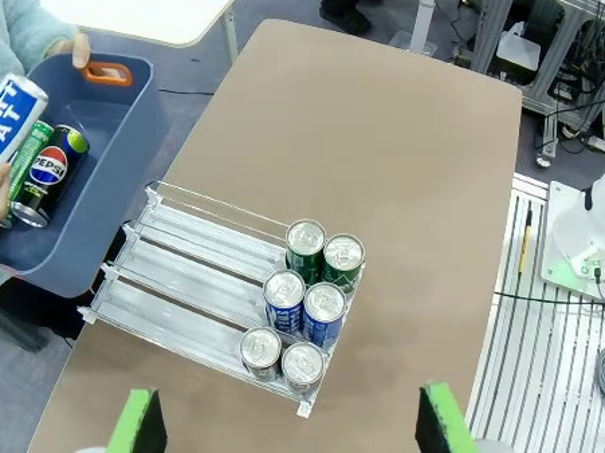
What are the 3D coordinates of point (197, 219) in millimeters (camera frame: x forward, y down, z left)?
(785, -13, 172)

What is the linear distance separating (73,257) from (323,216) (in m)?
0.429

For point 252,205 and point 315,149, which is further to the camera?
point 315,149

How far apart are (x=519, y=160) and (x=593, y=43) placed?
71.2cm

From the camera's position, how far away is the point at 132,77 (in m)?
0.580

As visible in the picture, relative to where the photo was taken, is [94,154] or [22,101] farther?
[94,154]

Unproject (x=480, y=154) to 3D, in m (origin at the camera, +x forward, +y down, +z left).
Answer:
(0.862, -0.136, -0.335)

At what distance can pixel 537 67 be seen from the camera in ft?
6.083

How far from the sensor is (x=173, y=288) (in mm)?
729

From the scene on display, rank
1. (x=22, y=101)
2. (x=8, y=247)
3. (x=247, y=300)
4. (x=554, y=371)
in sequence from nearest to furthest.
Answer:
(x=22, y=101) → (x=8, y=247) → (x=247, y=300) → (x=554, y=371)

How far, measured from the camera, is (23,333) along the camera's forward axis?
1.432m

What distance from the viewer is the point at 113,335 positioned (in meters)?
0.697

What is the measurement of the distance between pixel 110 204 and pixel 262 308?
287 millimetres

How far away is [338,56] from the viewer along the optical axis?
975mm

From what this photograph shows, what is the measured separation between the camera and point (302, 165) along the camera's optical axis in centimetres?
84.3

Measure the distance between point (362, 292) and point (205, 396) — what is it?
0.283m

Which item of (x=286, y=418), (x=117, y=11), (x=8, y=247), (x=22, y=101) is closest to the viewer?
(x=22, y=101)

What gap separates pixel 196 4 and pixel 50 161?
744 millimetres

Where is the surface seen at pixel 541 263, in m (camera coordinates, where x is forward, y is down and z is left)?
(0.904, 0.072, -0.487)

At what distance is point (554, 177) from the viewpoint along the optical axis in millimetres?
1901

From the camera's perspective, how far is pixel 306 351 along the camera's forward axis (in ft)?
1.861

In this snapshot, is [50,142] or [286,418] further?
[286,418]

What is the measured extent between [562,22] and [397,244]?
137.9cm
